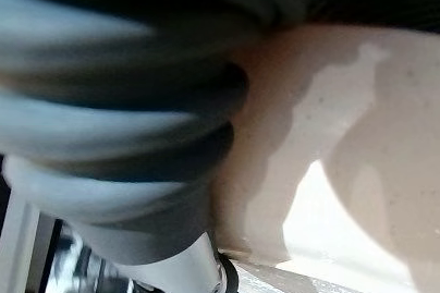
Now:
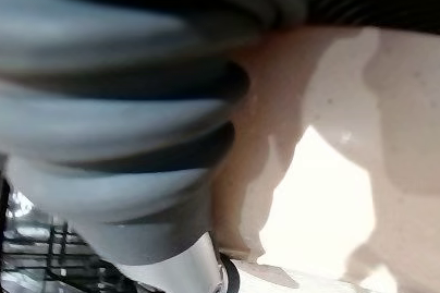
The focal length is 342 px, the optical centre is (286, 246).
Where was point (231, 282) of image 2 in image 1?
on the gripper
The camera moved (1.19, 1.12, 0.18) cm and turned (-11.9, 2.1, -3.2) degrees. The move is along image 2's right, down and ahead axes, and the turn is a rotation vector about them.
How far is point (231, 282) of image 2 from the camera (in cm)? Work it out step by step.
In image 1: it moves with the camera, so can't triangulate
Estimated depth: about 11.7 cm
